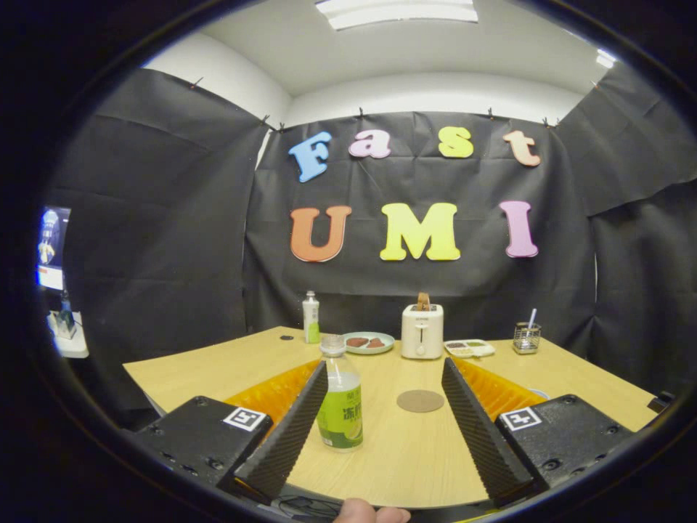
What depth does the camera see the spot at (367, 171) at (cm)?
110.9 cm
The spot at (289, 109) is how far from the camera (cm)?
153.5 cm
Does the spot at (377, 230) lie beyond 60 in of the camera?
No
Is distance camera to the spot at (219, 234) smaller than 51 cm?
No
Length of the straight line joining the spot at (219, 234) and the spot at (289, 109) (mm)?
1418 mm
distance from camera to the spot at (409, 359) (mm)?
643 mm
